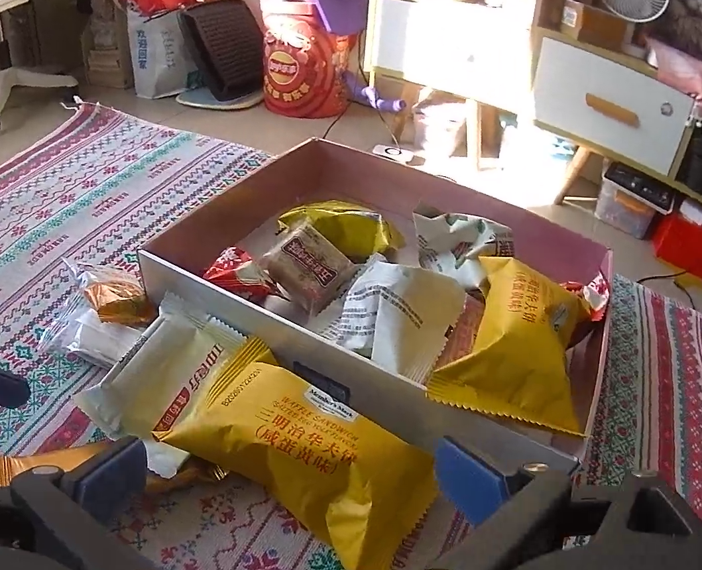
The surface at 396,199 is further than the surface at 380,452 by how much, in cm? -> The surface at 396,199 is 20.6cm farther back.
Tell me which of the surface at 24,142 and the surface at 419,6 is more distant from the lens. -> The surface at 24,142 is more distant.
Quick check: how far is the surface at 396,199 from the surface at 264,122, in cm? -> My estimate is 105.6cm.
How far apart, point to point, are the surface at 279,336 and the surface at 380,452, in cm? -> Straight line: 7.9cm.
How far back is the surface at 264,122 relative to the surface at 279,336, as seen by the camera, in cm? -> by 109.7cm
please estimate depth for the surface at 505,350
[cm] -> Maybe 19.9cm.
